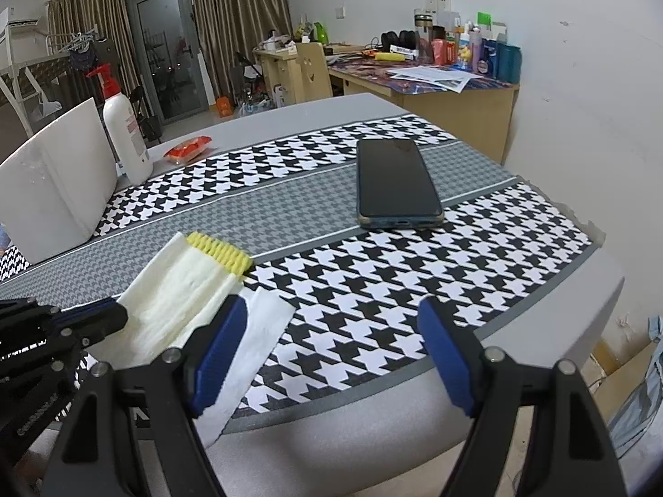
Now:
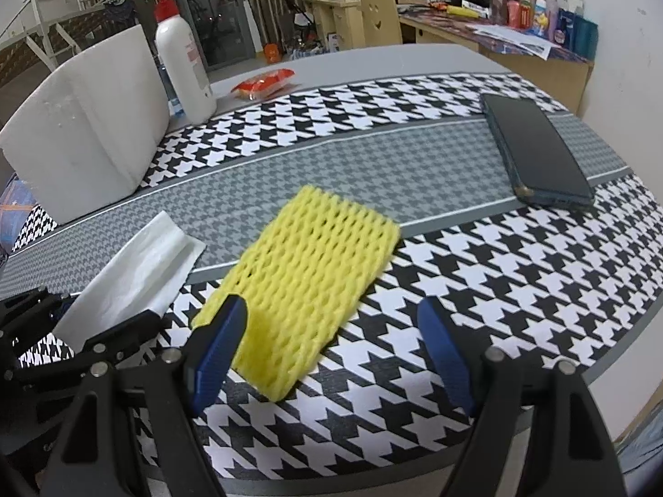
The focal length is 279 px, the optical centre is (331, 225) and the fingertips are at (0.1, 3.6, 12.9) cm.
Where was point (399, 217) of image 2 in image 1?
[256, 250]
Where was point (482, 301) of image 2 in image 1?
[306, 306]
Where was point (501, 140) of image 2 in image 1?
[358, 180]
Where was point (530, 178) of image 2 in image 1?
[370, 208]
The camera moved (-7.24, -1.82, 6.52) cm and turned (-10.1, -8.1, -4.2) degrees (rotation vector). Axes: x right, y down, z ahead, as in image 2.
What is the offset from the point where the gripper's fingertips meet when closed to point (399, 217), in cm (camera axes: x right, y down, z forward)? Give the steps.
Same point in image 1: (256, 250)
Lens distortion: small
With the camera's turn undone = (256, 250) rotated by (10.1, 8.1, 4.2) degrees = (297, 197)
Shift in x = 297 − 399 = -102 px
Pixels from centre = 297 − 331 = -34 px
Depth = (focal length × move right − pixels from centre × move ahead) / shift = (279 × (-7.24) − (-34) × 6.52) / (-102) = (-2019.96 − (-221.68)) / (-102) = -1798.28 / (-102) = 17.6 cm
Right of the camera = (x − centre x) × depth / focal length = (399 − 331) × 17.6 / 279 = 4.3 cm
Down from the camera = (y − centre y) × depth / focal length = (217 − 225) × 17.6 / 279 = -0.5 cm
Offset = (right, down, depth) − fingertips = (4.3, -0.5, 17.6) − (0.1, 3.6, 12.9) = (4.2, -4.1, 4.7) cm
Would closing now pinch that exact spot? no
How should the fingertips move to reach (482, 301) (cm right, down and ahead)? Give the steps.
Same point in image 1: (306, 306)
Lens distortion: too large to triangulate
Depth ≈ 12.6 cm
Right of the camera ≈ 7.9 cm
Down from the camera ≈ 4.0 cm
Offset = (right, down, depth) − fingertips = (7.9, 4.0, 12.6) − (0.1, 3.6, 12.9) = (7.8, 0.4, -0.3) cm
Would closing now pinch that exact spot? no
